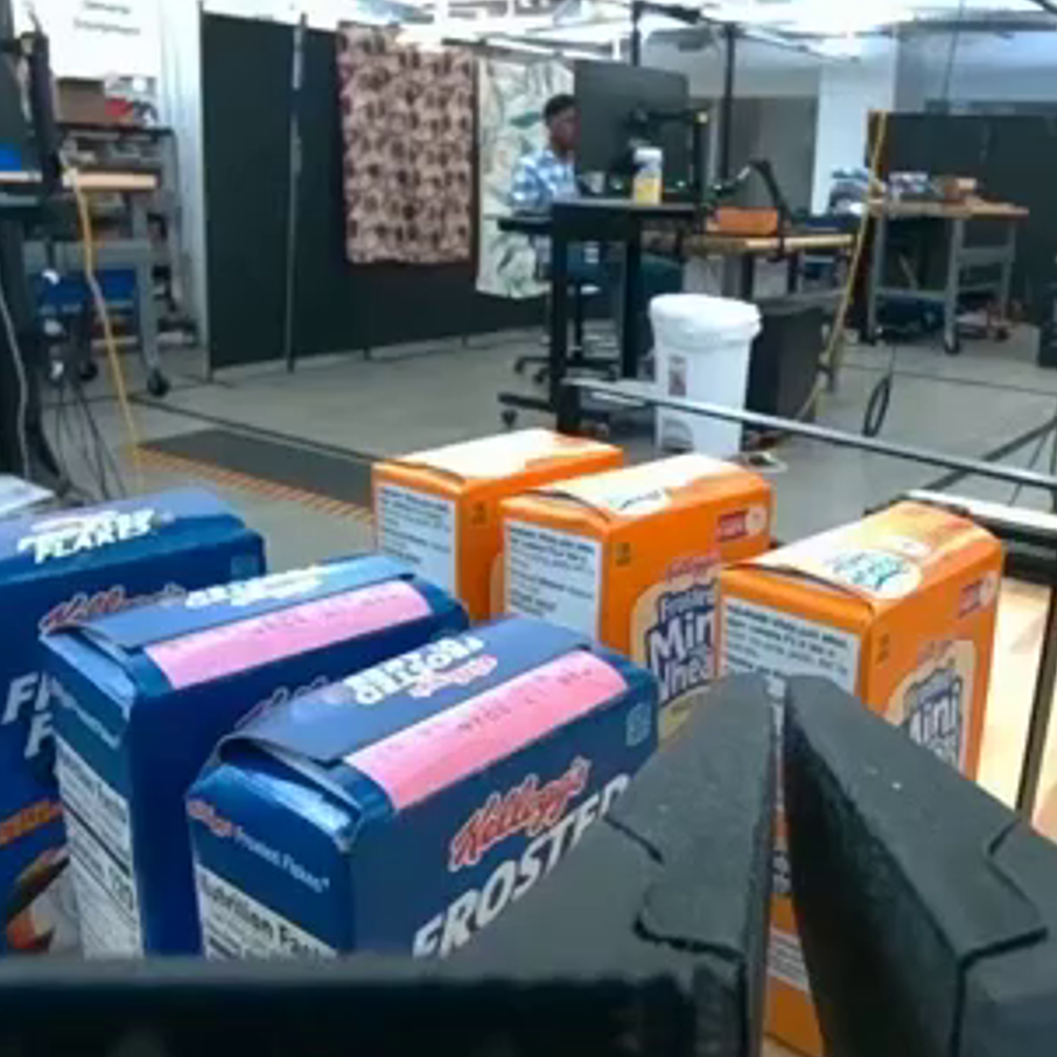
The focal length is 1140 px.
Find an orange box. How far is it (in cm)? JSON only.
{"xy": [862, 607], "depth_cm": 24.9}
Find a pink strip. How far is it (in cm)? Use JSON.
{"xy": [491, 726], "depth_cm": 18.6}
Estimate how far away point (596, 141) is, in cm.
448.5
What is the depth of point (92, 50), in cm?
504.3
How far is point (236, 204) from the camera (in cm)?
517.7
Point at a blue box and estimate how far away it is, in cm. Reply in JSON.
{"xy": [397, 799], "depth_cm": 17.0}
